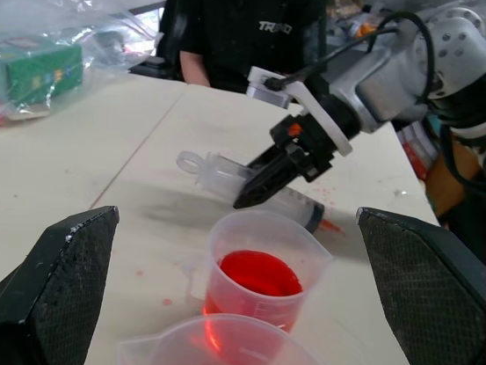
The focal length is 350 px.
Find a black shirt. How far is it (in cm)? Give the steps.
Pixel: (244, 25)
Edges: (184, 36), (303, 36)
Apparent span = 303 − 184 = 119 px
True span ≈ 34.8 cm
Depth = focal length × true span ÷ apparent span = 350 × 34.8 ÷ 119 = 102.4 cm
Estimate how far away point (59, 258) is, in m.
0.067
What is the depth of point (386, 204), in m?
0.432
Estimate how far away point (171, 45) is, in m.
1.072
